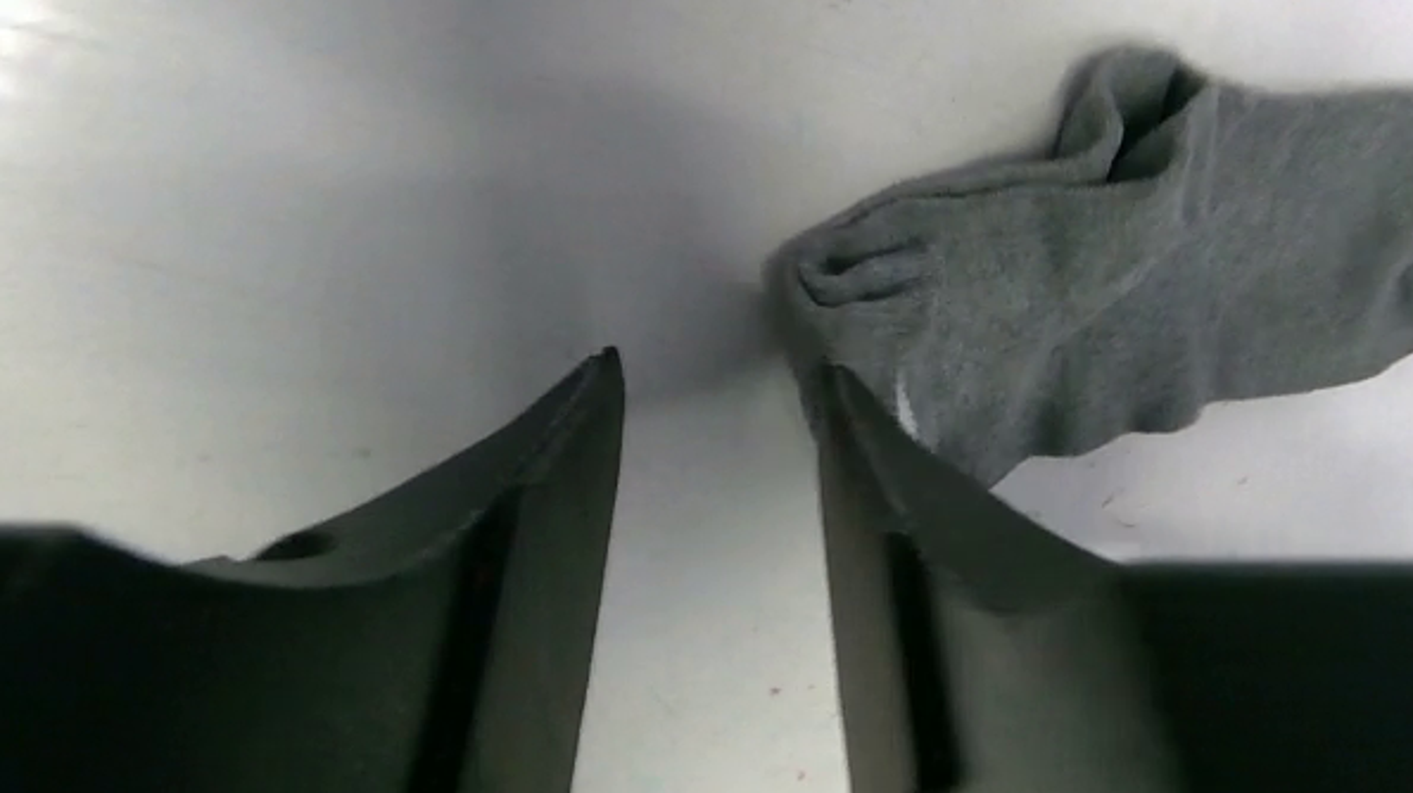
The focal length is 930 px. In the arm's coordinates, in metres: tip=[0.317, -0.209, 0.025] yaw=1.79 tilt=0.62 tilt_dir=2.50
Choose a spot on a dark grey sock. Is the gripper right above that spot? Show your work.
Dark grey sock: at (1217, 240)
Where the gripper would land: (676, 329)
Offset right in the picture: about 0.135 m
Offset up in the picture: about -0.010 m, ignoring height (the point only appears above the landing spot because of the viewpoint)
Picture right, in the arm's axes = (cos(yaw), sin(yaw)) = (cos(1.79), sin(1.79)) = (-0.217, 0.976)
Picture up, in the arm's axes = (-sin(yaw), cos(yaw)) = (-0.976, -0.217)
Move = offset right * picture right + offset up * picture up = 0.135 * (-0.217, 0.976) + (-0.010) * (-0.976, -0.217) = (-0.020, 0.134) m
Target = tip + move = (0.317, -0.209) + (-0.020, 0.134) = (0.297, -0.075) m
Length of the move = sqrt((-0.020)^2 + 0.134^2) = 0.135 m
Lined up (within 0.02 m)? 0.135 >= 0.02, so no
